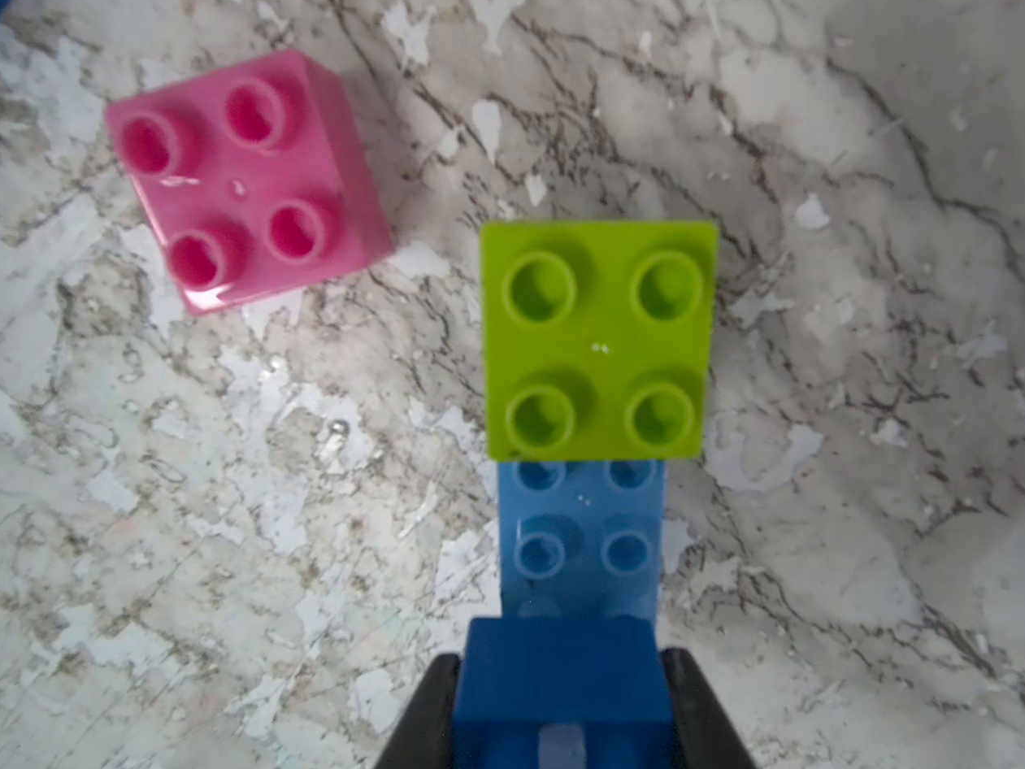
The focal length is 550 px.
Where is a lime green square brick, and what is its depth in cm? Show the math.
Position in the image: (600, 296)
Edges: (484, 342), (710, 339)
Size in pixels = √((710 - 484)² + (342 - 339)²) = 226 px
Actual size ≈ 3.0 cm
Distance = focal length · actual size / size in pixels = 550 · 3.0 / 226 = 7.3 cm
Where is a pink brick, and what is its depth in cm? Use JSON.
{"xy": [236, 147], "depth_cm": 8.4}
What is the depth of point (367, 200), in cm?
9.8
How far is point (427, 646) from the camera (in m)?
0.13
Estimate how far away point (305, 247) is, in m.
0.09
